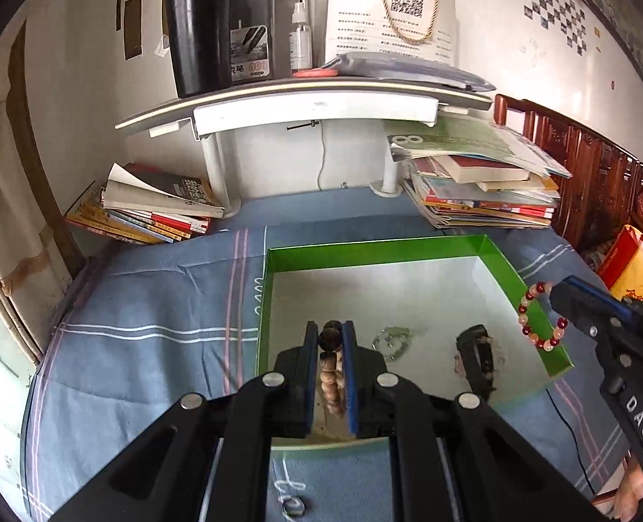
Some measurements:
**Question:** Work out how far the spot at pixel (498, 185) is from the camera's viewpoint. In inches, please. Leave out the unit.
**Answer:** 13.4

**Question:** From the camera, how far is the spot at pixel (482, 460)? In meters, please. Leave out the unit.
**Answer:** 0.040

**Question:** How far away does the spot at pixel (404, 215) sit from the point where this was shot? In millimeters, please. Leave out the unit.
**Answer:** 452

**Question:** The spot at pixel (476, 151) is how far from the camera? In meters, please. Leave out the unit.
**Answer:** 0.285

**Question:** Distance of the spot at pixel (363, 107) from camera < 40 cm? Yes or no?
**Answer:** yes

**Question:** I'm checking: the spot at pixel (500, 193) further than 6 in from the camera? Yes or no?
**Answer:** yes

